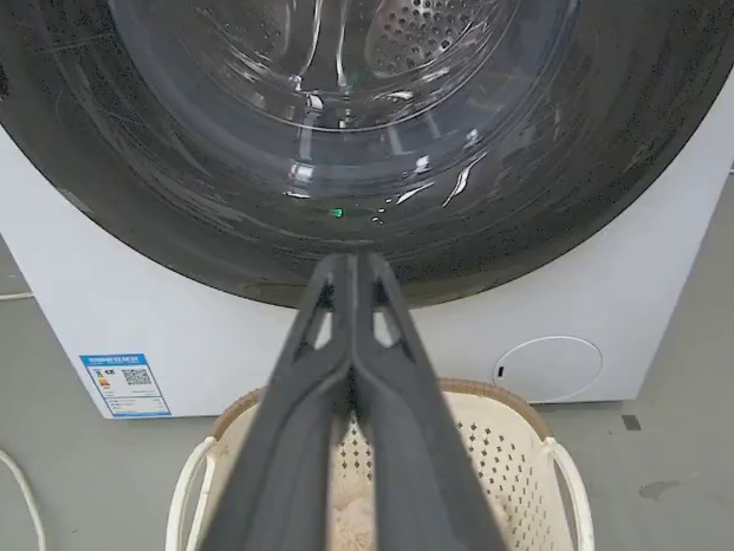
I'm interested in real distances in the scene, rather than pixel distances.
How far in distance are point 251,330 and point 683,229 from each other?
1.318 feet

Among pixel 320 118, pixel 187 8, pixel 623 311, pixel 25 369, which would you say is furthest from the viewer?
pixel 25 369

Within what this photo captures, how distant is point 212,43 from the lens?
0.412 m

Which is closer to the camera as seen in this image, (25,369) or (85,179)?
(85,179)

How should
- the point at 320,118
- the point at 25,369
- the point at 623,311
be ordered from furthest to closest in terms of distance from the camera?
the point at 25,369 → the point at 623,311 → the point at 320,118

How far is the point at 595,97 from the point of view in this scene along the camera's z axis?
0.372m

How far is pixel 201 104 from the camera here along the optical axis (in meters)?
0.436

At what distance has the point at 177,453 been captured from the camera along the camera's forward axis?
664mm

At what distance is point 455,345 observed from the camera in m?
0.581

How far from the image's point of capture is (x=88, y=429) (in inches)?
27.45

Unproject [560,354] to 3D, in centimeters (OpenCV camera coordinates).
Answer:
(19.5, 8.0, 59.1)

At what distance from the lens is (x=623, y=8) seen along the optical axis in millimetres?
340

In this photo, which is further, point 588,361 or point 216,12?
point 588,361

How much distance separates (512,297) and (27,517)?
55.6 centimetres

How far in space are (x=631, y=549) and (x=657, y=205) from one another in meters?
0.336

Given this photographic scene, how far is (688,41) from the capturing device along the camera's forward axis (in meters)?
0.340

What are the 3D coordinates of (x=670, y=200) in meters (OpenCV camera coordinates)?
(0.246, -0.061, 0.464)

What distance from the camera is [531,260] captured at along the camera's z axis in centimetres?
44.7

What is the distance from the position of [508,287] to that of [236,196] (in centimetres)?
25.6

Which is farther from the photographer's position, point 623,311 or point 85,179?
point 623,311

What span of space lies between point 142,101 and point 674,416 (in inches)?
25.31

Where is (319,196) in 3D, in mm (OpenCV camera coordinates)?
(-40, -63, 462)

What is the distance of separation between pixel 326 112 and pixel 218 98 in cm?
8.5
